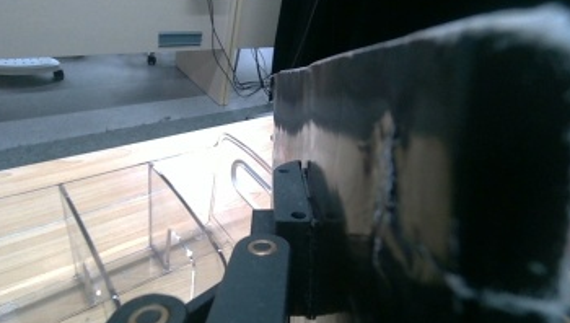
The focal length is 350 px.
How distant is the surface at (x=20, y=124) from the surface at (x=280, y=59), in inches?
46.5 inches
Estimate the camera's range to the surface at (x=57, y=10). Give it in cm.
125.6 centimeters
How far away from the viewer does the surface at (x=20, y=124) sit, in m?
1.441 meters
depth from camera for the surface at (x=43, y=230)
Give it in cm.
32.2 centimeters
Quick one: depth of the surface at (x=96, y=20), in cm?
135.5 centimeters
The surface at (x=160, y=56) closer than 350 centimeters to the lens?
yes
